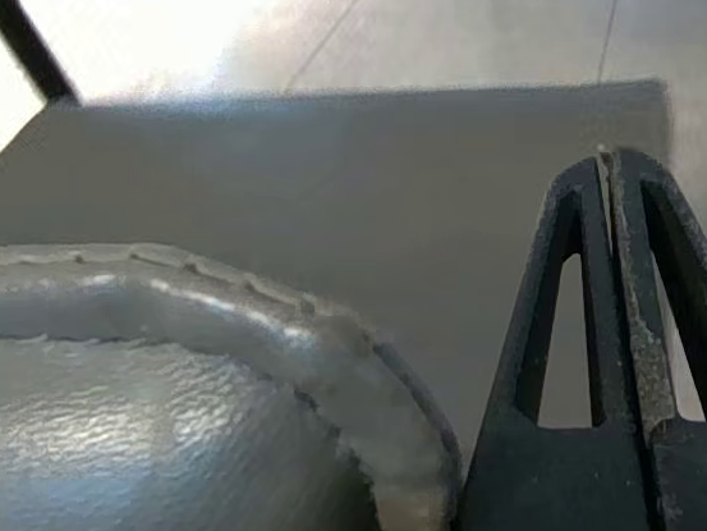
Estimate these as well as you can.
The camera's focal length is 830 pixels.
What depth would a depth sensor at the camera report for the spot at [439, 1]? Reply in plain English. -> The range from the camera to the spot at [439, 1] is 1.99 m.
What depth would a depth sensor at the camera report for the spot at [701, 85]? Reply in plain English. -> The range from the camera to the spot at [701, 85] is 1.57 m.
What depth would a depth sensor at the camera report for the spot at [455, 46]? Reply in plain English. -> The range from the camera to the spot at [455, 46] is 1.82 m.
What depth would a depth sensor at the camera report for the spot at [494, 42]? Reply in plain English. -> The range from the camera to the spot at [494, 42] is 1.82 m.
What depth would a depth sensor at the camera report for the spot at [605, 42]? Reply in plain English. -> The range from the camera to the spot at [605, 42] is 1.76 m.
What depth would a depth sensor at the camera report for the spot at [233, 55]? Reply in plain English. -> The range from the camera to the spot at [233, 55] is 1.91 m.
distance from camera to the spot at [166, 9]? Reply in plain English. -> The estimated depth of the spot at [166, 9] from the camera is 2.12 m.
